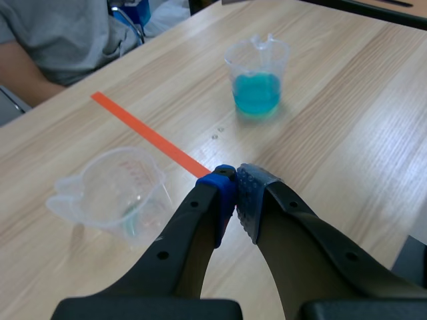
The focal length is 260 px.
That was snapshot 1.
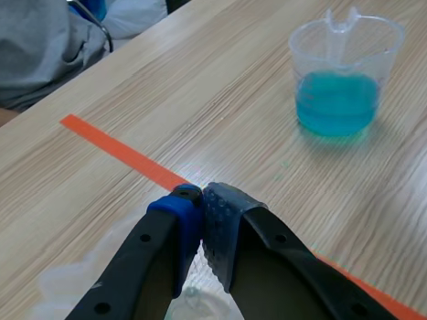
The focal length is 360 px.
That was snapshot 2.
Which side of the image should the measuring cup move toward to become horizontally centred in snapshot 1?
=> right
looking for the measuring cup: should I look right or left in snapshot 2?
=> right
